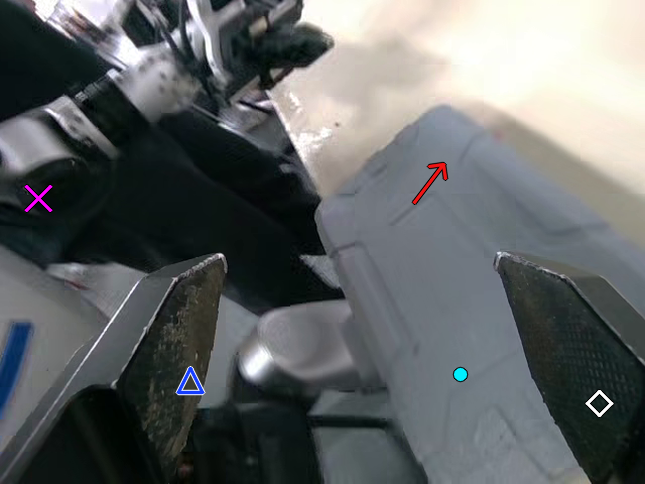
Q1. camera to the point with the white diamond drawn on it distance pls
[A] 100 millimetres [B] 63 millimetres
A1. B

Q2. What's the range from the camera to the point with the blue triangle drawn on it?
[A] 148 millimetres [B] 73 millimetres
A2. B

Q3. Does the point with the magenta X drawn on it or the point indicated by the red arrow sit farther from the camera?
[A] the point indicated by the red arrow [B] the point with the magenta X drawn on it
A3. B

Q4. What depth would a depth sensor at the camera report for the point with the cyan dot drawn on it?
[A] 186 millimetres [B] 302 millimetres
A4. A

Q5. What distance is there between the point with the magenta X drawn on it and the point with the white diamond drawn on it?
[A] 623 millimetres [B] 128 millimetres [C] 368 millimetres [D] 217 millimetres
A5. C

